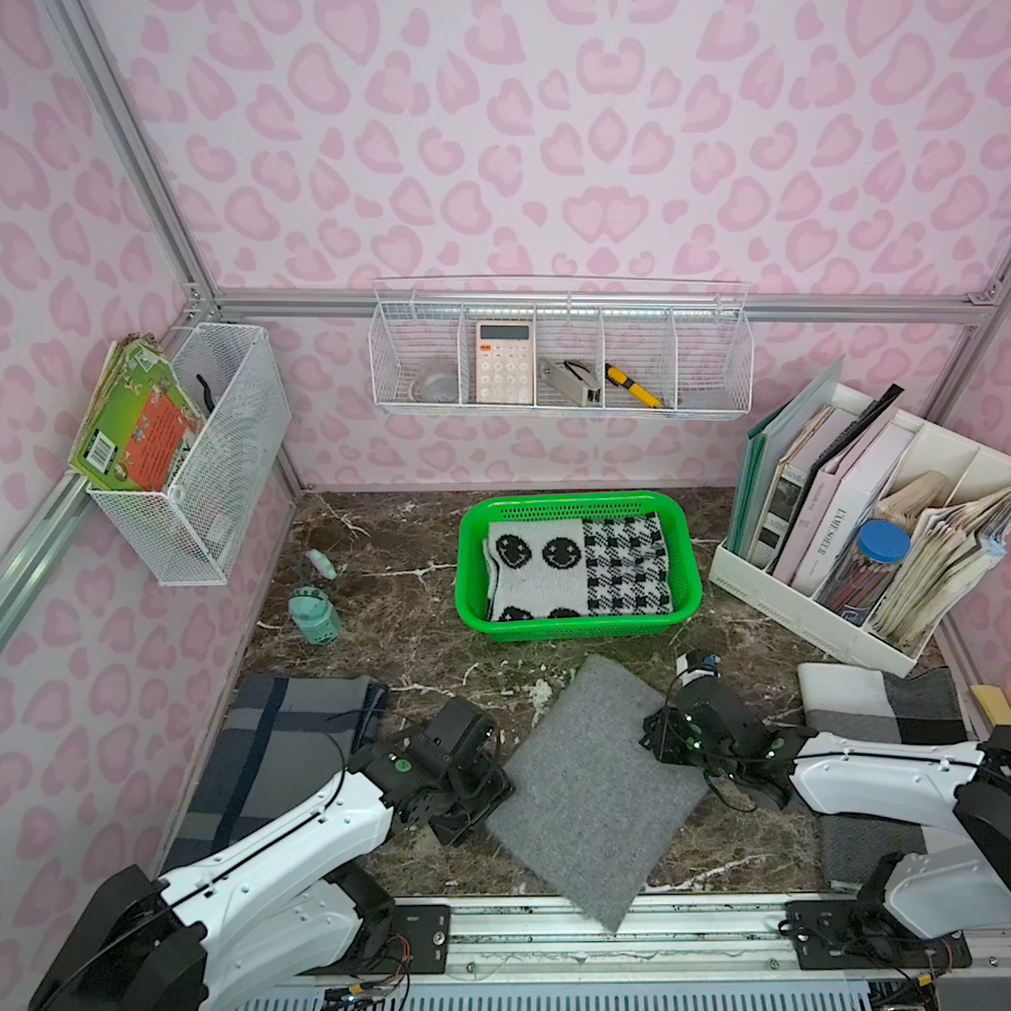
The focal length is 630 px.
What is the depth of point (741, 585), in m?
1.041
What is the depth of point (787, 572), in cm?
97.9
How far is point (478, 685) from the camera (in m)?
0.969
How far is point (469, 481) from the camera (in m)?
1.269
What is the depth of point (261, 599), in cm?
111.4
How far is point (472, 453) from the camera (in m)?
1.214
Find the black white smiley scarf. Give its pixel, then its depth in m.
(617, 564), 1.049 m
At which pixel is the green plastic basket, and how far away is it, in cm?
(684, 560), 101.9 cm
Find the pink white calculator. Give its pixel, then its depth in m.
(499, 380), 0.970 m
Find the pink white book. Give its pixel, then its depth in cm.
(807, 558), 98.8 cm
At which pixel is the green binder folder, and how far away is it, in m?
(769, 442), 0.850 m
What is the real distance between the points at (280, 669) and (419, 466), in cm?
45.8
